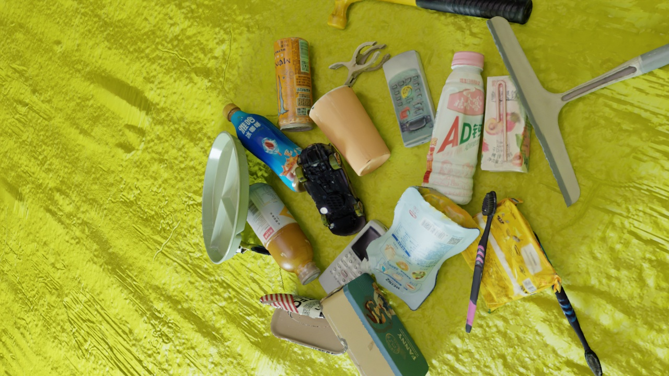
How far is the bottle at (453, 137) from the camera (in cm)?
63.7
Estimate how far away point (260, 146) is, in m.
0.78
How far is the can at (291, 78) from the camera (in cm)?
78.6
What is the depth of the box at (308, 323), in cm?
77.3
